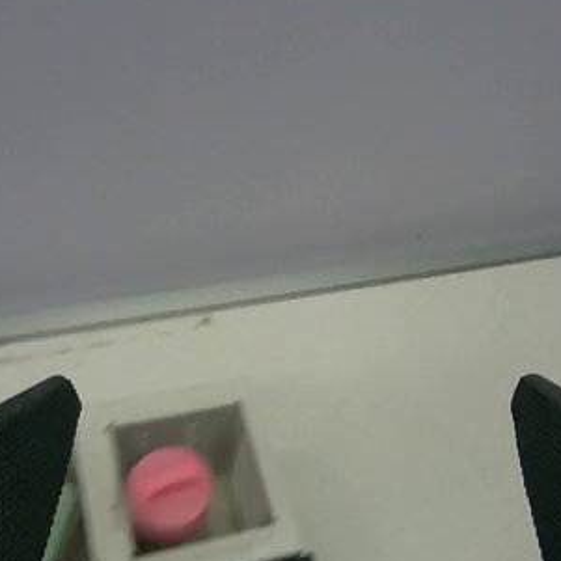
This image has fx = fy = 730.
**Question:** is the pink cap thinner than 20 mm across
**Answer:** No

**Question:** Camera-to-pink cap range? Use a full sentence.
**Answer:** The picture puts the pink cap at a depth of 362 mm.

